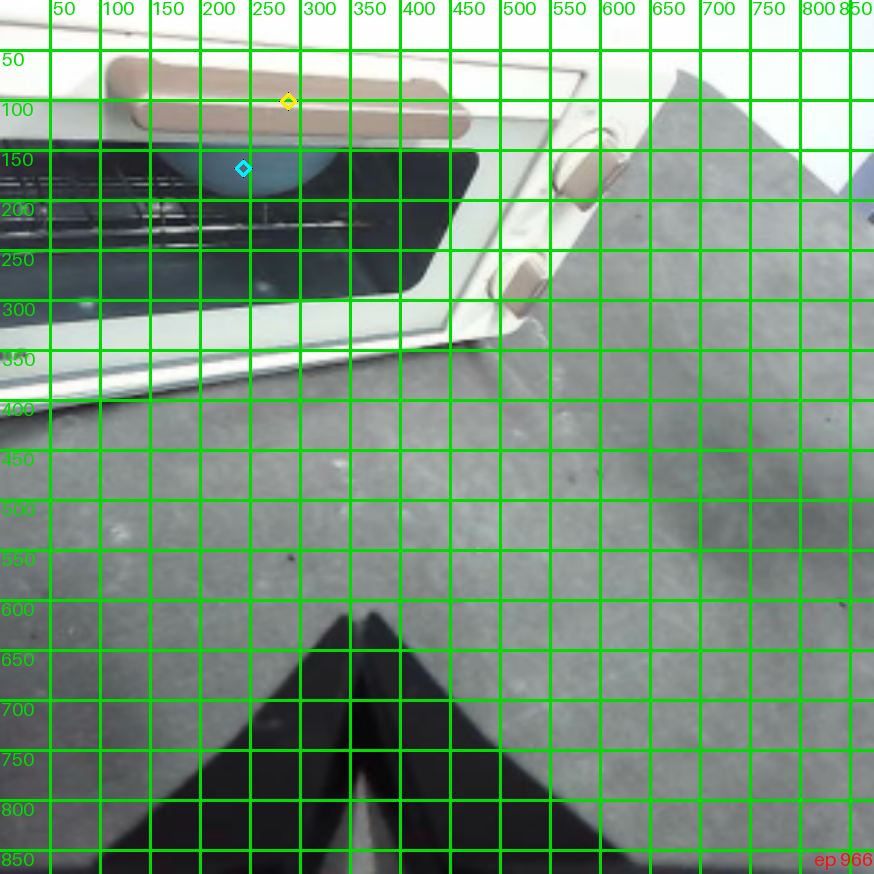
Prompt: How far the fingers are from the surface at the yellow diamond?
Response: 21.5 centimeters.

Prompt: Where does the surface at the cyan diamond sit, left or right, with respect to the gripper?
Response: Left.

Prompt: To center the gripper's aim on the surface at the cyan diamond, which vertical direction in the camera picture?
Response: Up.

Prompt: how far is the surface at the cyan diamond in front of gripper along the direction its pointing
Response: 24.7 centimeters.

